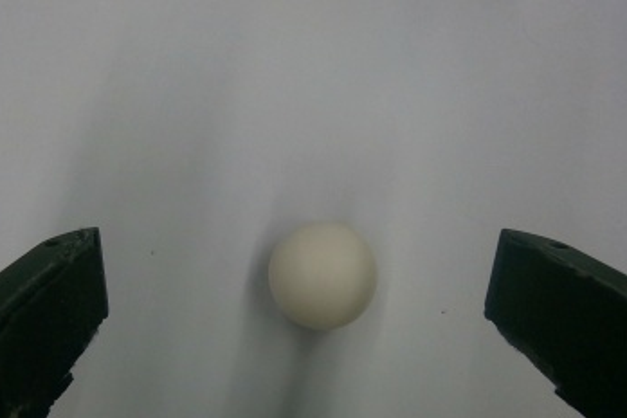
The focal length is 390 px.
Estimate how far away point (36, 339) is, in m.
0.062
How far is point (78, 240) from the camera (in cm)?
7.4
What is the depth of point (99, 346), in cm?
17.1
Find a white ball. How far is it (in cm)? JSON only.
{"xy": [321, 274], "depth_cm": 13.1}
